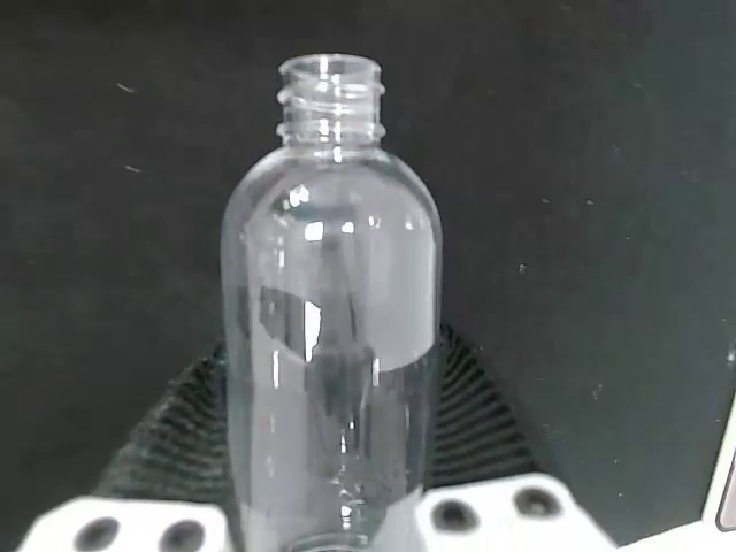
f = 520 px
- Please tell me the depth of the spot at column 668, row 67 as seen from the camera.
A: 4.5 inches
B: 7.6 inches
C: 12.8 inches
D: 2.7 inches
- B
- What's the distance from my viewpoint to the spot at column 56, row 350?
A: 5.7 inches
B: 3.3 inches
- A
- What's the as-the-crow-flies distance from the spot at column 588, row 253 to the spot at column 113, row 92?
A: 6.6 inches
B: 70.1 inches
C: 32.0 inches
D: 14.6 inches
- A
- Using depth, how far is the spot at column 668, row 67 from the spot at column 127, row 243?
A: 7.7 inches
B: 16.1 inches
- A
